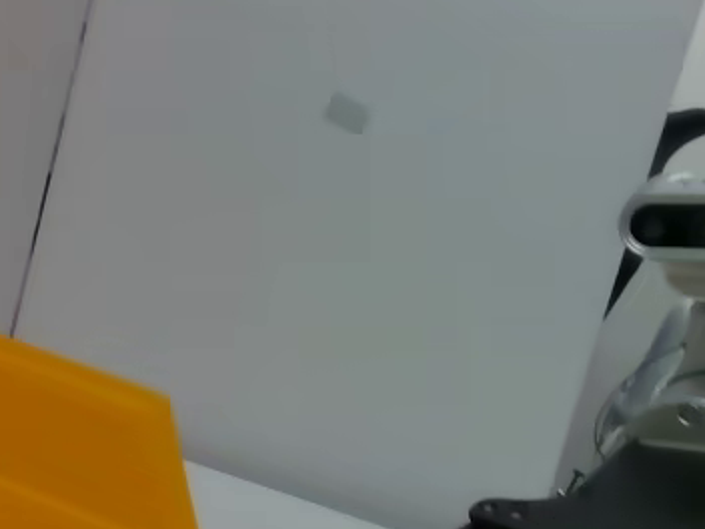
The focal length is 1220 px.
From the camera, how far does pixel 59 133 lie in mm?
868

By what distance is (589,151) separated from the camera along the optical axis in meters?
0.82

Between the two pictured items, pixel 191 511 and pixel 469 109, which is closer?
pixel 191 511

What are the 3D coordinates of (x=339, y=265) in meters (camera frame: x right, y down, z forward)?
(-0.009, 0.001, 0.846)

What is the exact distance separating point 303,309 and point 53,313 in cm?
18.6

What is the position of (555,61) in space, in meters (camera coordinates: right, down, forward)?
(0.132, -0.133, 0.814)

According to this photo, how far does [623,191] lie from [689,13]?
119 mm

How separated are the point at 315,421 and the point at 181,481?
0.35 metres

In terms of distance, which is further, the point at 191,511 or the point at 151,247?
the point at 151,247

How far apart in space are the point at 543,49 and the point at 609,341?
1.83m

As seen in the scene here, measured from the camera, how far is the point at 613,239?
817mm

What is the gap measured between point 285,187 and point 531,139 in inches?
6.68

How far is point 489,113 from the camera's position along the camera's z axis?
0.82 metres

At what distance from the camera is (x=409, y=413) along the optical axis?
84.6 centimetres

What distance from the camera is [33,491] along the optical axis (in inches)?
20.79

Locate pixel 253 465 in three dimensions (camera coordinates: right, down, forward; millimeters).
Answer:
(-71, 144, 865)

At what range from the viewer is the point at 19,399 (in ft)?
1.74

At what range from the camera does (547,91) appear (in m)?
0.82

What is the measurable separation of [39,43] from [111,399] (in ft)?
1.21

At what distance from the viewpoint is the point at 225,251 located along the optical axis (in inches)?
33.73
